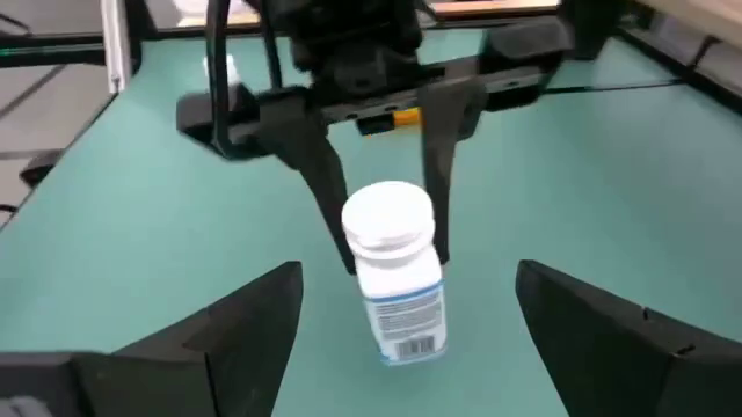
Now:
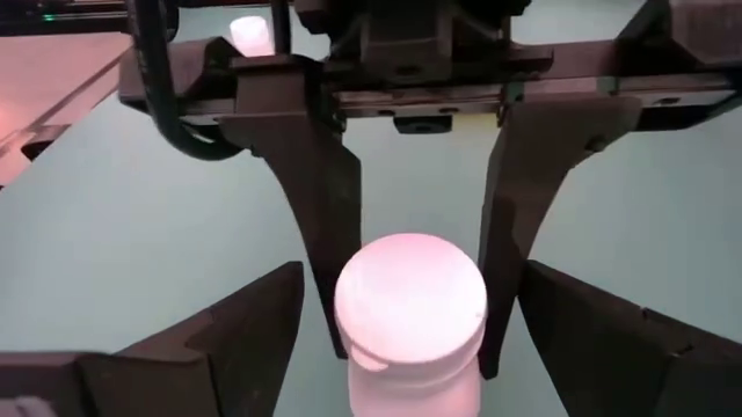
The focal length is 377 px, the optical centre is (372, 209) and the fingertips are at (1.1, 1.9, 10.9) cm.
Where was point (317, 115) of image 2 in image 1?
[313, 122]
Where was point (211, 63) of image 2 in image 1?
[240, 98]
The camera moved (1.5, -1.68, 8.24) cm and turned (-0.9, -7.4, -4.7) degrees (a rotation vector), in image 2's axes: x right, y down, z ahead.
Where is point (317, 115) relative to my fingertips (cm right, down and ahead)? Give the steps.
Match in image 1: (313, 122)
Lens distortion: small
Without the rotation = (313, 122) rotated by (0.9, 7.4, 4.7) degrees = (369, 114)
Disparity in x = 369 - 317 = 52 px
Pixels from centre = 369 - 372 = -3 px
Depth = (focal length · move right - pixels from centre · move ahead) / disparity = (377 · 1.5 - (-3) · 8.24) / 52 = (565.5 - (-24.72)) / 52 = 590.22 / 52 = 11.4 cm
Right of the camera = (x - centre x) · depth / focal length = (317 - 372) · 11.4 / 377 = -1.7 cm
Down from the camera = (y - centre y) · depth / focal length = (115 - 209) · 11.4 / 377 = -2.8 cm
Offset = (right, down, depth) - fingertips = (-1.7, -2.8, 11.4) - (1.1, 1.9, 10.9) = (-2.8, -4.7, 0.5) cm
Between the fingers? no
